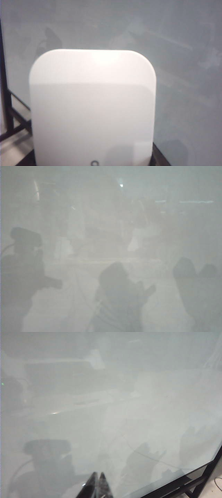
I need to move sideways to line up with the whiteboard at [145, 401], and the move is eight centimetres right.
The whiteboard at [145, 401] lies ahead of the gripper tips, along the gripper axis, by twenty-eight centimetres.
